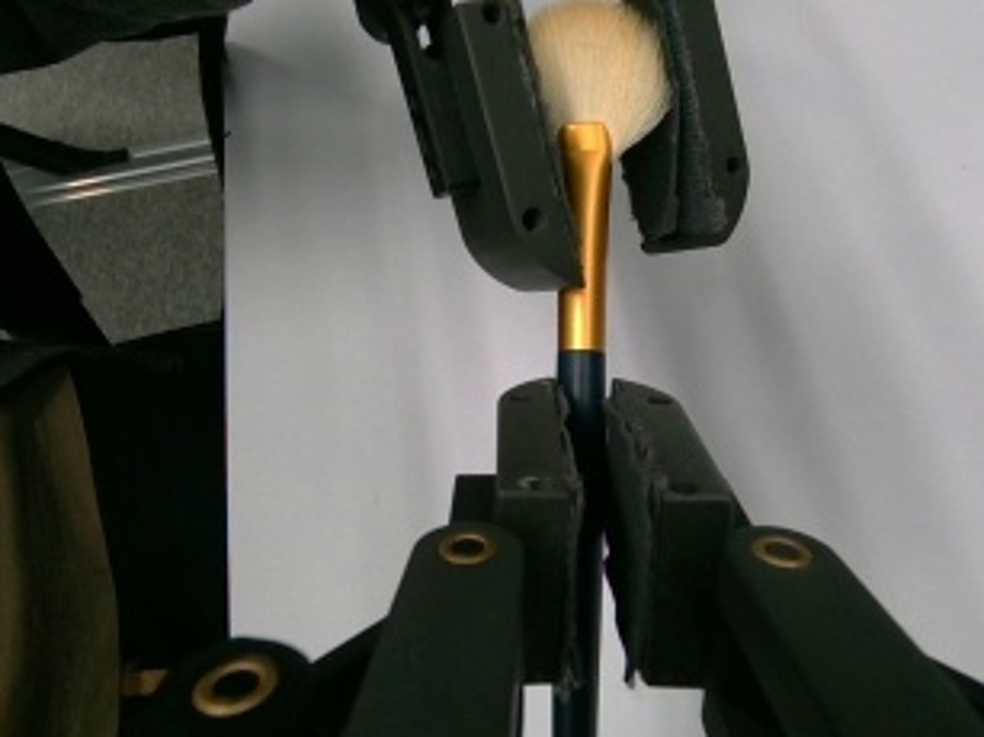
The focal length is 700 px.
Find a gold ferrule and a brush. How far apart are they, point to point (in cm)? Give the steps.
Gold ferrule: pixel (584, 142), depth ≈ 8.6 cm
Brush: pixel (594, 40), depth ≈ 8.8 cm
Difference across the image ≈ 1.4 cm
Depth difference = 8.8 - 8.6 = 0.2 cm
Straight-line distance = sqrt(difference across the image^2 + depth difference^2) = sqrt(1.4^2 + 0.2^2) = 1.4 cm
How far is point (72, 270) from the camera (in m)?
1.056
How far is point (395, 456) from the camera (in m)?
0.214
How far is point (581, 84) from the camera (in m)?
0.088
